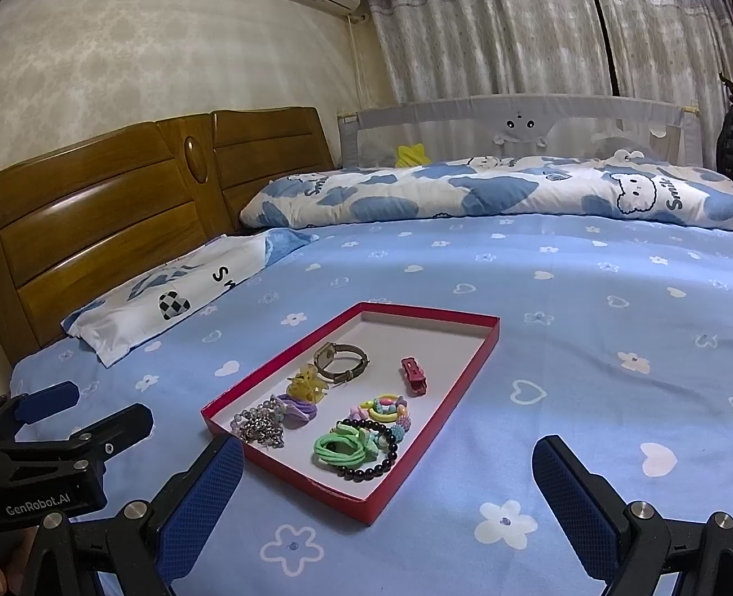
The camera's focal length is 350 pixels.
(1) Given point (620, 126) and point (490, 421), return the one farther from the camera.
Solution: point (620, 126)
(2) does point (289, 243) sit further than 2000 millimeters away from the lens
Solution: No
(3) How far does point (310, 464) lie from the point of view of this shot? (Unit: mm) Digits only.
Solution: 264
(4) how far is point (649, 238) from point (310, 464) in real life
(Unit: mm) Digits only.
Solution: 883
